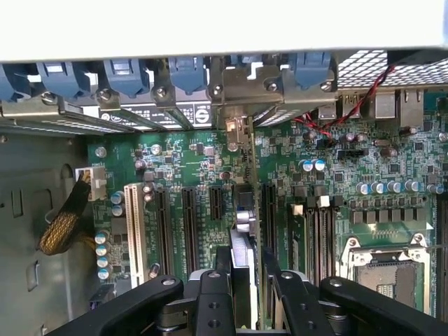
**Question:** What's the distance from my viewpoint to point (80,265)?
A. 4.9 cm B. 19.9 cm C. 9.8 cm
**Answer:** B. 19.9 cm

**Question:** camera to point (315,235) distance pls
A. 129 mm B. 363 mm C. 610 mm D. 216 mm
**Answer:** D. 216 mm

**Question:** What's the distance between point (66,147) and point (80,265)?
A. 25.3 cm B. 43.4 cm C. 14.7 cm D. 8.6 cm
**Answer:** D. 8.6 cm

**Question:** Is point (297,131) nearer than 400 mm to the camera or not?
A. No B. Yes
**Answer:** B. Yes

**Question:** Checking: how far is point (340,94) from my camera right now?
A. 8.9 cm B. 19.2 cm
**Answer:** B. 19.2 cm

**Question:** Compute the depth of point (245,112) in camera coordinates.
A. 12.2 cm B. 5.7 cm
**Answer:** A. 12.2 cm

